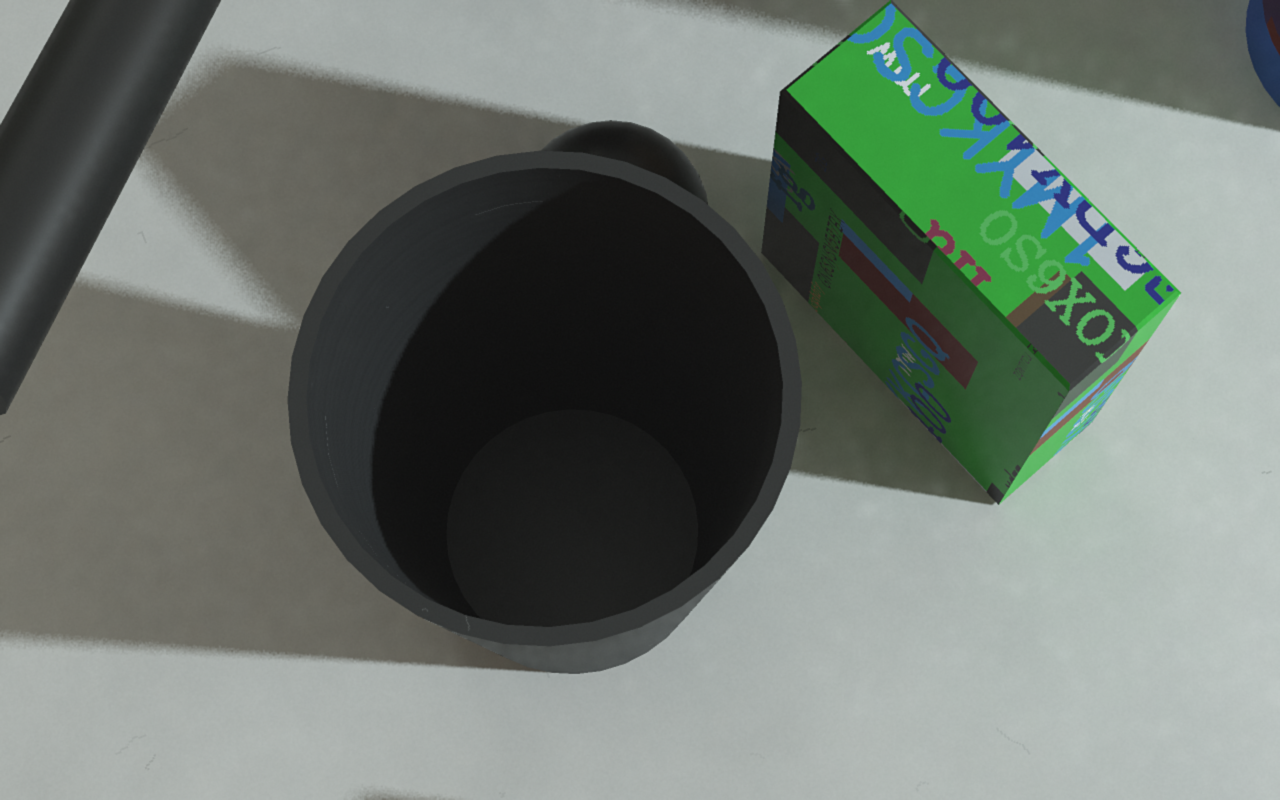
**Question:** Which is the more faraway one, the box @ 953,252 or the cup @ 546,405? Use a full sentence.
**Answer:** Of the box @ 953,252 and the cup @ 546,405, the one with the larger depth is the cup.

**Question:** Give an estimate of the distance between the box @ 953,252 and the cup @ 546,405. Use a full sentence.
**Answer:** The distance from the box @ 953,252 to the cup @ 546,405 is 10.9 cm.

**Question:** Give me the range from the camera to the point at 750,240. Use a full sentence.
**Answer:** The distance between the lens and the point at 750,240 is 48.2 cm.

